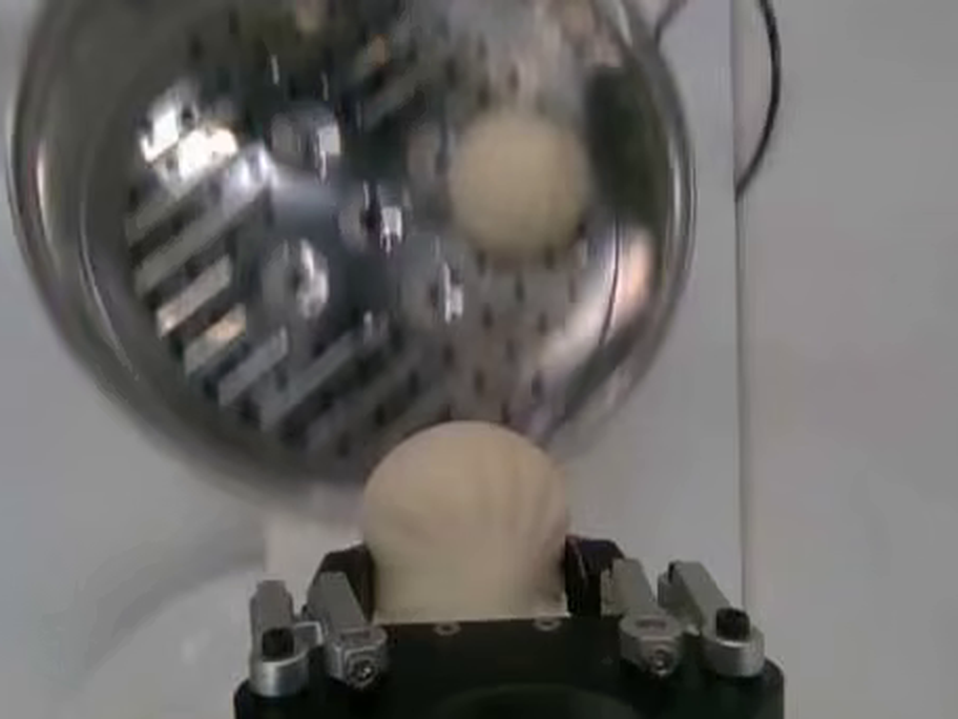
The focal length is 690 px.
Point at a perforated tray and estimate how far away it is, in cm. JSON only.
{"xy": [284, 295], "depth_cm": 35.9}
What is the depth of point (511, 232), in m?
0.345
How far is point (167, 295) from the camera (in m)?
0.348
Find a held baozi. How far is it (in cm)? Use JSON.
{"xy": [463, 520], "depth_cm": 22.0}
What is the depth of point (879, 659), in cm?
57.9
